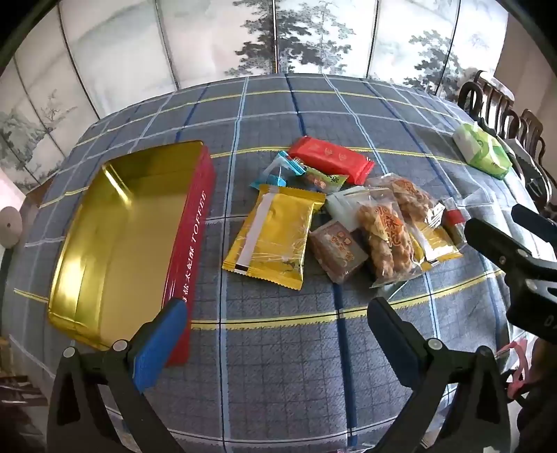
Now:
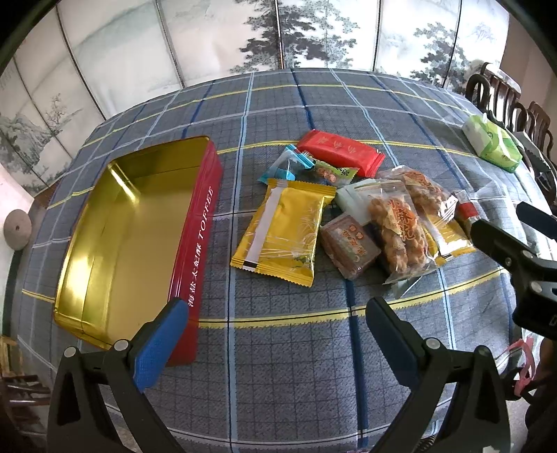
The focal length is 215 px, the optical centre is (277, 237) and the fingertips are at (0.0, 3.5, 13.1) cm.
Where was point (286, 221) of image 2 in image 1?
[277, 226]
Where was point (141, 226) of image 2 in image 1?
[135, 228]
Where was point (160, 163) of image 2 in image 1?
[154, 166]
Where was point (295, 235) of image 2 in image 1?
[285, 240]
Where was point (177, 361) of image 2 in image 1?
[172, 361]
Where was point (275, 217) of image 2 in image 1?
[266, 223]
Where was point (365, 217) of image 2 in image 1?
[353, 224]
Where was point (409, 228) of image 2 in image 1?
[395, 234]
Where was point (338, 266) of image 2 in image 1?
[326, 270]
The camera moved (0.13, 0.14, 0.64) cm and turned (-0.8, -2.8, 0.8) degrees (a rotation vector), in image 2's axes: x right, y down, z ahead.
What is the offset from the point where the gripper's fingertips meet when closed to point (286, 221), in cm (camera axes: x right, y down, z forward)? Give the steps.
In image 1: (277, 226)
Lens distortion: small
Without the rotation = (277, 226) rotated by (0.8, 2.8, -0.8) degrees = (287, 223)
Shift in y = 223 − 221 = 2 px, too small to triangulate
Depth by eye ≈ 19.1 cm
Right of the camera = (x − centre x) × depth / focal length = (286 − 277) × 19.1 / 215 = 0.8 cm
Down from the camera = (y − centre y) × depth / focal length = (221 − 237) × 19.1 / 215 = -1.4 cm
Offset = (right, down, depth) − fingertips = (0.8, -1.4, 19.1) − (0.0, 3.5, 13.1) = (0.8, -4.9, 6.0) cm
Would the fingertips close on that exact spot? no
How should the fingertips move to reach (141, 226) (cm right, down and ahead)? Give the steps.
In image 1: (135, 228)
Lens distortion: too large to triangulate
Depth by eye ≈ 22.7 cm
Right of the camera ≈ -16.8 cm
Down from the camera ≈ -1.3 cm
Offset = (right, down, depth) − fingertips = (-16.8, -1.3, 22.7) − (0.0, 3.5, 13.1) = (-16.8, -4.8, 9.6) cm
Would the fingertips close on that exact spot? no
